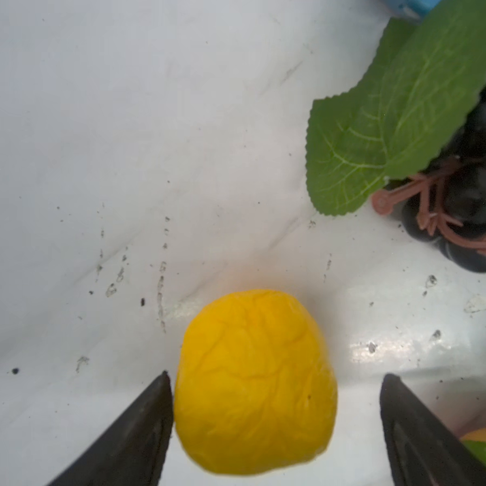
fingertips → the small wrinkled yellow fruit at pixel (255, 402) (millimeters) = 22
